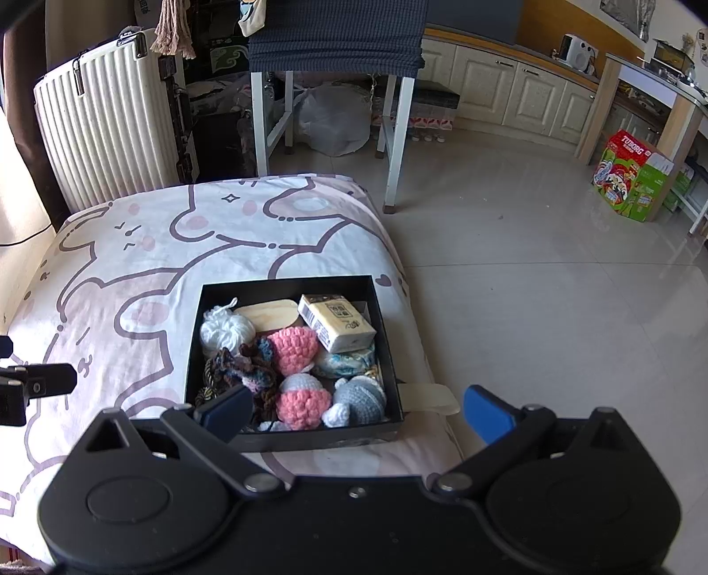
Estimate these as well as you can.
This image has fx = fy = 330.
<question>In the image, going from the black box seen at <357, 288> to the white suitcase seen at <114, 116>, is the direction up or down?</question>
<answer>Up</answer>
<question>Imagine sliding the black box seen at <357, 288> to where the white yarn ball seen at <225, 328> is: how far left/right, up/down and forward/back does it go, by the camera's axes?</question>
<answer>13.7 cm left, 4.4 cm down, 7.2 cm back</answer>
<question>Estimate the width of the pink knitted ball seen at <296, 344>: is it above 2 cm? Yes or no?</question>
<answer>Yes</answer>
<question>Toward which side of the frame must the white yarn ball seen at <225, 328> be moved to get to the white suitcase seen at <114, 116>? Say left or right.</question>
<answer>Left</answer>
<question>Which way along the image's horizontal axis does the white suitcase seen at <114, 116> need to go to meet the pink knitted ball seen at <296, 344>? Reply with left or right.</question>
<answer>Right</answer>
